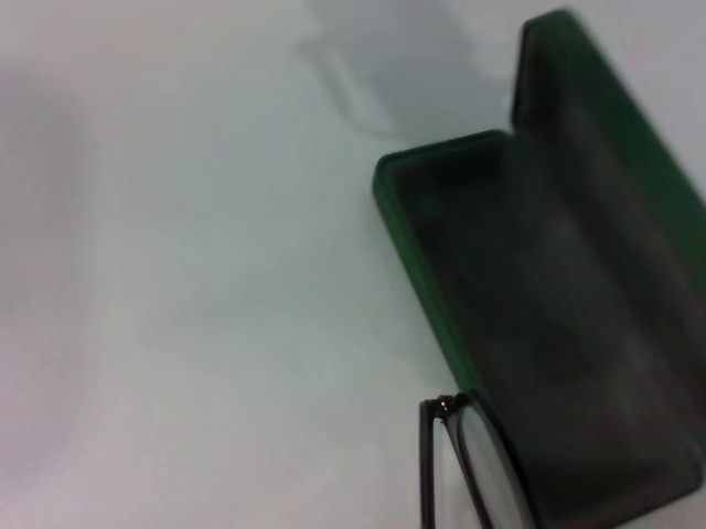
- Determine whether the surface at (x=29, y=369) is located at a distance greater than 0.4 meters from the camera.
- No
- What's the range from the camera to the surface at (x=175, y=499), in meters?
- Roughly 0.224 meters
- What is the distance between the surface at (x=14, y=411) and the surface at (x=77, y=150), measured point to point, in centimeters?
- Roughly 10.5 centimeters
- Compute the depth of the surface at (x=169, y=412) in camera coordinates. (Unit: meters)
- Roughly 0.235 meters
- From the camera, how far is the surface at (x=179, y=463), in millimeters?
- Roughly 229 millimeters
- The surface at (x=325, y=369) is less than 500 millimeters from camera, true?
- Yes
